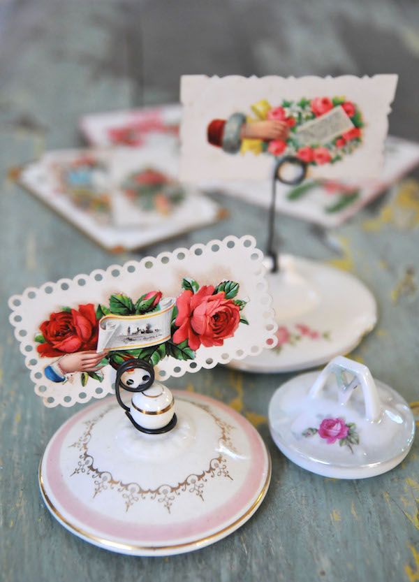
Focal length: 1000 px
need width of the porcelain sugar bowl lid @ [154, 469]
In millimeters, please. 82 millimeters
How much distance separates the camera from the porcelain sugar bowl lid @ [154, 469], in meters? 0.357 meters
